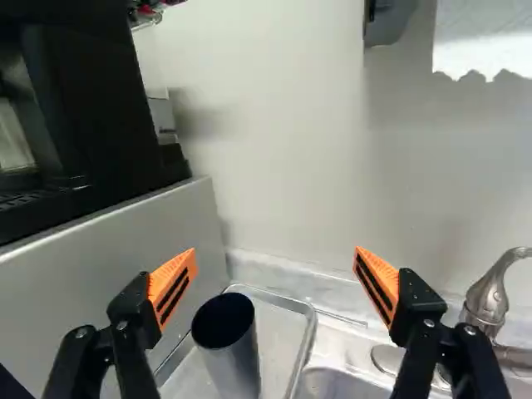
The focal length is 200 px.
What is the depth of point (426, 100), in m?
0.297
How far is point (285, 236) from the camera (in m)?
0.489
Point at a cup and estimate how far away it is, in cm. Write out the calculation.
Location: (236, 358)
Edges: (198, 349), (257, 344)
Size in pixels = √((257 − 198)² + (349 − 344)²) = 59 px
True size ≈ 8.0 cm
Distance = focal length × true size / size in pixels = 200 × 8.0 / 59 = 27.1 cm
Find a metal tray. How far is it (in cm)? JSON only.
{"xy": [309, 333], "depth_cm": 40.7}
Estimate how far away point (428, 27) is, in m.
0.265
